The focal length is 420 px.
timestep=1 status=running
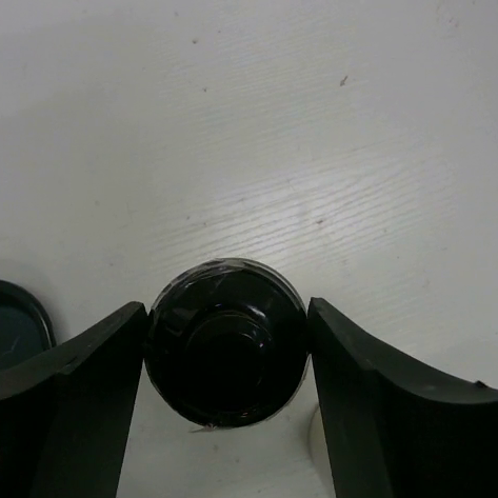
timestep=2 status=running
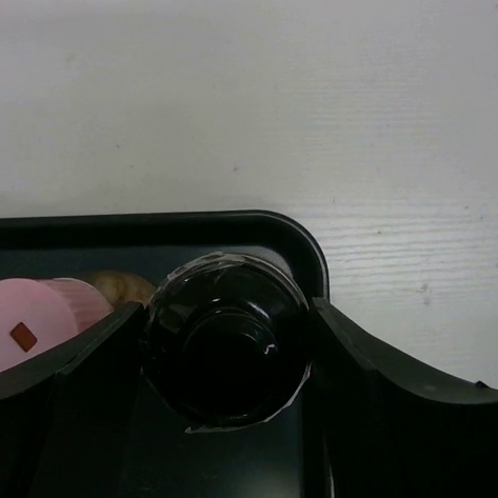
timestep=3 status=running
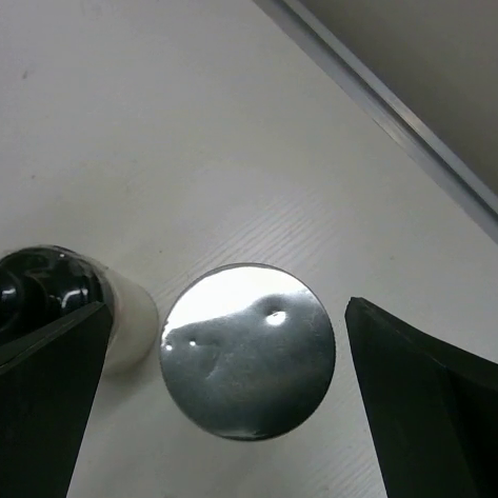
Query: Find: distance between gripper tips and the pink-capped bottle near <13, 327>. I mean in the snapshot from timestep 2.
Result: That's about 0.07 meters.
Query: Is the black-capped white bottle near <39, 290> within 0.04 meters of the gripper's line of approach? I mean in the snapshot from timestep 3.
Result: no
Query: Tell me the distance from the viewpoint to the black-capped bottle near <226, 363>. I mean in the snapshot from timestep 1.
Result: Roughly 0.13 meters from the viewpoint.
